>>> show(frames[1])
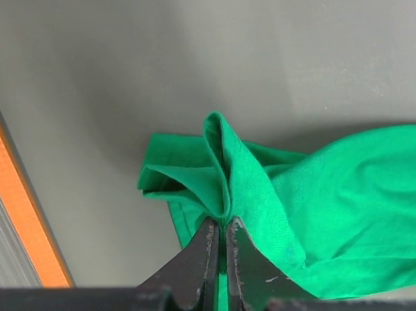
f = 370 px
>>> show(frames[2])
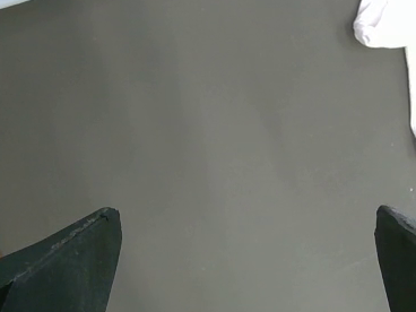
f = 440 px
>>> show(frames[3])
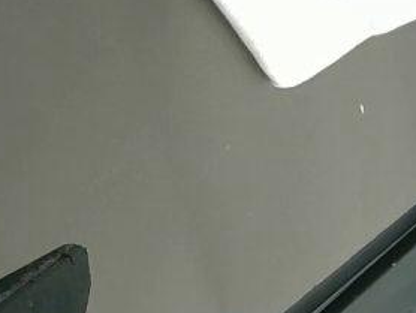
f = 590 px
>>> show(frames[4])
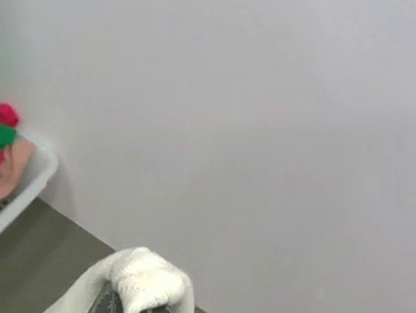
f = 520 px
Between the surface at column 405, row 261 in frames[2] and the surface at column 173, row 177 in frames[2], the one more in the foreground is the surface at column 405, row 261 in frames[2].
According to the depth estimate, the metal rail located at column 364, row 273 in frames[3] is 50.7 centimetres from the camera.
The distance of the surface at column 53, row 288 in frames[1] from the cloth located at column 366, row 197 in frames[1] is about 33.6 centimetres.
